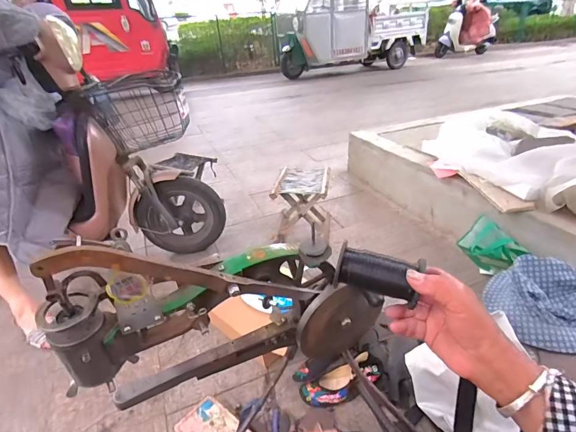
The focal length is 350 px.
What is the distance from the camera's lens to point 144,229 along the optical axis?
4.494 ft

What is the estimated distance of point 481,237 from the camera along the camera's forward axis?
3.417 ft

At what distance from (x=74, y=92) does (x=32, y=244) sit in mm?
489

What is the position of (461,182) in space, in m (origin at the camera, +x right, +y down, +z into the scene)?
(0.632, -0.119, 1.256)

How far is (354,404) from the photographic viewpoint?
86.2 centimetres

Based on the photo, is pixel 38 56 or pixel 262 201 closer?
pixel 38 56

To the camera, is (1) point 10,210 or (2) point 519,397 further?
(1) point 10,210

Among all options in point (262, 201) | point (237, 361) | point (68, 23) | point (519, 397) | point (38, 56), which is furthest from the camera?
point (262, 201)

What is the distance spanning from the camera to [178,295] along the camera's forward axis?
1.398 ft

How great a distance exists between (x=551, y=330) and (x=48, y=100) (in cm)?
144.8

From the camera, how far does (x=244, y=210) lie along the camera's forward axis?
1.695 meters

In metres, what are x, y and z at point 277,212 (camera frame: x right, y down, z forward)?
(-0.047, -0.017, 1.701)

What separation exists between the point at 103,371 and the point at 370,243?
3.833ft

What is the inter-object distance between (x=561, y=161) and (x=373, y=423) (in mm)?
915

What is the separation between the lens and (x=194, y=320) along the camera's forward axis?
1.424 feet

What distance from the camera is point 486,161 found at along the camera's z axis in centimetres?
116.2

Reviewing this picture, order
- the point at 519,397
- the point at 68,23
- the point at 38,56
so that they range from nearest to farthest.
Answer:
1. the point at 519,397
2. the point at 38,56
3. the point at 68,23

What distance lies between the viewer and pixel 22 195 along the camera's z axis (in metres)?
1.065

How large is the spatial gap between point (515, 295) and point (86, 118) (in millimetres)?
1281

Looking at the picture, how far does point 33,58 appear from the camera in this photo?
3.239ft

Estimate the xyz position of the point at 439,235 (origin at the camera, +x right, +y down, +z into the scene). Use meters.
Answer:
(0.627, 0.081, 1.421)

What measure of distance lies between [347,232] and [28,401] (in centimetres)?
119.3

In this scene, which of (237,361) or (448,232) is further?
(448,232)
